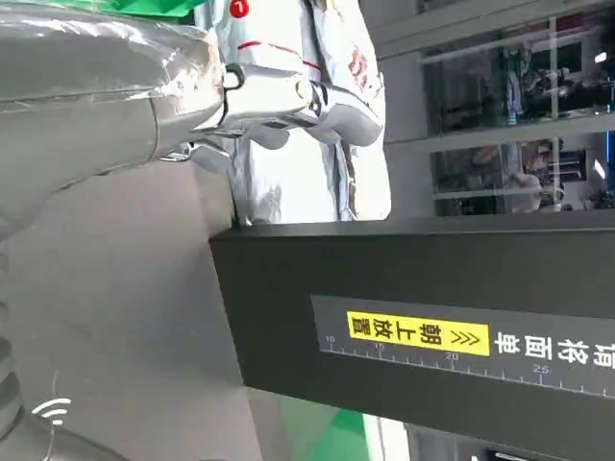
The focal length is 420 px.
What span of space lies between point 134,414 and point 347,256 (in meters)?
0.177

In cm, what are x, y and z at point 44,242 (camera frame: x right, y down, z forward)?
(-14.7, 0.7, 21.9)

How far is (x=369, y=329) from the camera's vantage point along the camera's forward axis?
28.4 cm

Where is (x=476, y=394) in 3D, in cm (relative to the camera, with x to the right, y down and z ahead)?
(10.2, 10.0, 26.2)

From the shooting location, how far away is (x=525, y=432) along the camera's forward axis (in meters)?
0.255

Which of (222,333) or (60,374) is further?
(222,333)

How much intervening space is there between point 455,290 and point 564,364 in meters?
0.065

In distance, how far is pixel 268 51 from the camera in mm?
364

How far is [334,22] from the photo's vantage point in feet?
1.436

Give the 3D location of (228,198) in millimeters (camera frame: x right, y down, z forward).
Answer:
(-70, -28, 359)

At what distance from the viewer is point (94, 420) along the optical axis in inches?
9.46

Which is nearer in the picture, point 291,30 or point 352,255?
point 352,255

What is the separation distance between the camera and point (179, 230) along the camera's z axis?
0.307 metres

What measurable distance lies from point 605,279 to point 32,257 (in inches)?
11.55

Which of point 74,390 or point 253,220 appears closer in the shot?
point 74,390

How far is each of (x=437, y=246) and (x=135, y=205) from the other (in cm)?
19.6

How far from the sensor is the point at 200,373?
320 millimetres

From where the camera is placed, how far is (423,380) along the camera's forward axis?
0.277 m

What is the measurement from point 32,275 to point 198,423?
0.177m

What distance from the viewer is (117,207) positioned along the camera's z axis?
0.859 feet

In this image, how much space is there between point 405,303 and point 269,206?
0.148 metres
